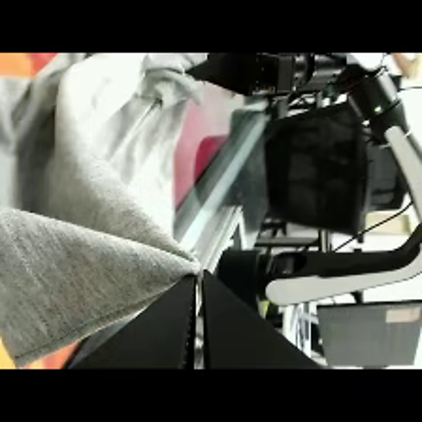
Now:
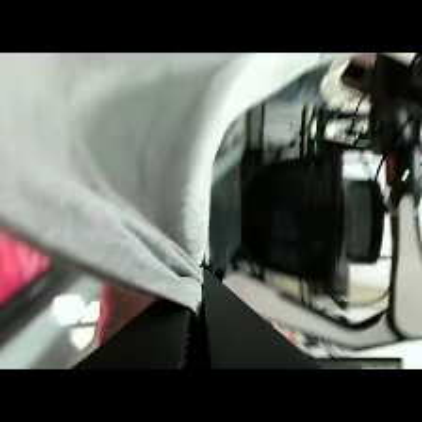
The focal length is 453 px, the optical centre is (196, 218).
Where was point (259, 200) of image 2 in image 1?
[278, 159]
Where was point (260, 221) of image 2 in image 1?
[282, 179]
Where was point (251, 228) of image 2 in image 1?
[273, 188]
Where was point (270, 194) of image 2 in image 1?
[289, 152]
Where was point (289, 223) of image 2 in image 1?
[311, 179]
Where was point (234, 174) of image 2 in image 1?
[258, 147]
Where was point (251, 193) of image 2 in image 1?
[270, 152]
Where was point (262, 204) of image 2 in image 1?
[283, 162]
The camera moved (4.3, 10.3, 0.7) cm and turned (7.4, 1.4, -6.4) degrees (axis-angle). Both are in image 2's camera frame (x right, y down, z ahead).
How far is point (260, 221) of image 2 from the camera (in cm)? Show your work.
Match in image 1: (282, 179)
Lens distortion: small
With the camera's turn undone = (282, 179) rotated by (-7.4, -1.4, 6.4) degrees = (271, 247)
Shift in y = 247 - 221 = 26 px
Pixels from centre = 247 - 218 = 29 px
Depth = (focal length · move down - pixels from centre · move ahead) / shift = (453 · 10.3 - 29 · 0.7) / 26 = (4665.9 - 20.3) / 26 = 4645.6 / 26 = 178.7 cm
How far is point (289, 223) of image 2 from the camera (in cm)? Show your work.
Match in image 1: (311, 179)
Lens distortion: small
With the camera's turn undone = (311, 179) rotated by (-7.4, -1.4, 6.4) degrees = (300, 250)
Shift in y = 250 - 223 = 27 px
Pixels from centre = 250 - 218 = 32 px
Depth = (focal length · move down - pixels from centre · move ahead) / shift = (453 · 10.3 - 32 · 0.7) / 27 = (4665.9 - 22.4) / 27 = 4643.5 / 27 = 172.0 cm
